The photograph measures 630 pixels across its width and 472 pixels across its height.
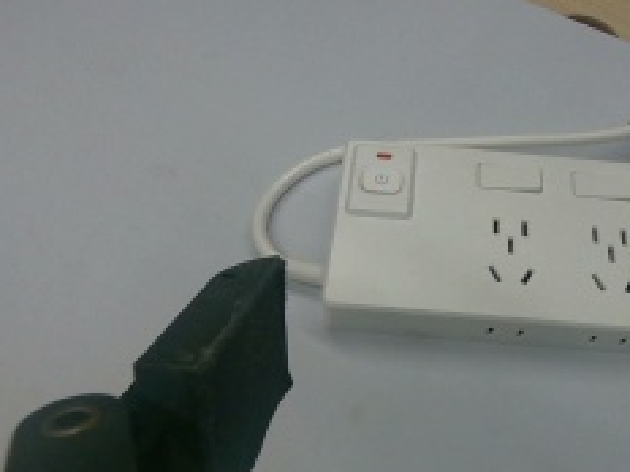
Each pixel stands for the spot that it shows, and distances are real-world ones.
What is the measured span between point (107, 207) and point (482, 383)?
0.19 metres

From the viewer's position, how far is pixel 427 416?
0.764 feet

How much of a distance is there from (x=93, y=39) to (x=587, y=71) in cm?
28.1

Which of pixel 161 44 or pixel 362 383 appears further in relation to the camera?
pixel 161 44

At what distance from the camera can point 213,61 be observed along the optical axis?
0.35m

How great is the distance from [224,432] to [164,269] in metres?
0.21

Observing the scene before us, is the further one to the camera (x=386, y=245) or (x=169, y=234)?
(x=169, y=234)

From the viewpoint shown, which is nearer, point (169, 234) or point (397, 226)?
point (397, 226)

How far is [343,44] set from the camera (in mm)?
346

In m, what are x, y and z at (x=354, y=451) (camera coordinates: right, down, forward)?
(0.016, 0.085, 0.229)

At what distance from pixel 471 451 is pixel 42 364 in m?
0.18

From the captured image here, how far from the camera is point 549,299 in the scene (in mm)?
229

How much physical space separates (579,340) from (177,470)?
0.20m

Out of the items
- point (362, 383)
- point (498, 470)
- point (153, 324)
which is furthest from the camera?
point (153, 324)

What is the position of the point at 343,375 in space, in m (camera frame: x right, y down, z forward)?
(0.012, 0.058, 0.245)

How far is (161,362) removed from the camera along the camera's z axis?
7.2 centimetres

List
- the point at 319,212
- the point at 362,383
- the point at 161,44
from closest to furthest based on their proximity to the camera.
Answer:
the point at 362,383 < the point at 319,212 < the point at 161,44

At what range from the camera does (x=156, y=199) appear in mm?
300

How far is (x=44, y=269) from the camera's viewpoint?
0.28 metres

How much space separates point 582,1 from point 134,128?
11.67 inches

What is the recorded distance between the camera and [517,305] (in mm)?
229

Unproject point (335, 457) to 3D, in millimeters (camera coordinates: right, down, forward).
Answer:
(8, 87, 229)

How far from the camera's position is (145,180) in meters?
0.31
